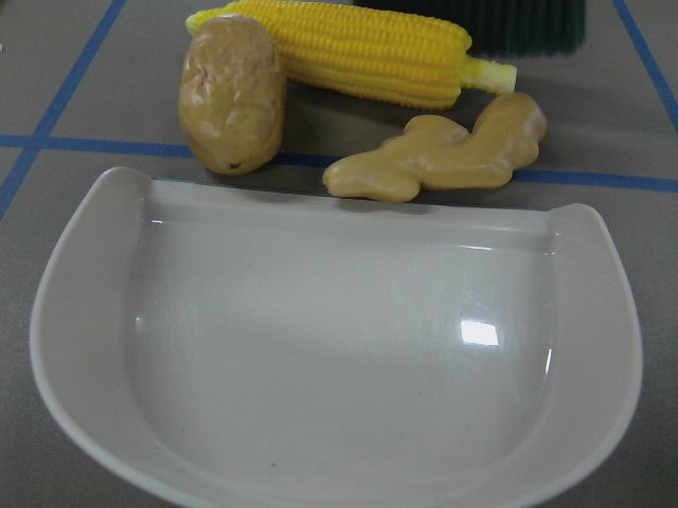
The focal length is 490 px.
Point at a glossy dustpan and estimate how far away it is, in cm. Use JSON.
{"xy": [318, 348], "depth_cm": 21.9}
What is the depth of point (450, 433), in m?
0.20
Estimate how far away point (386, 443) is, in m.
0.20
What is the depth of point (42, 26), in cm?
35.5
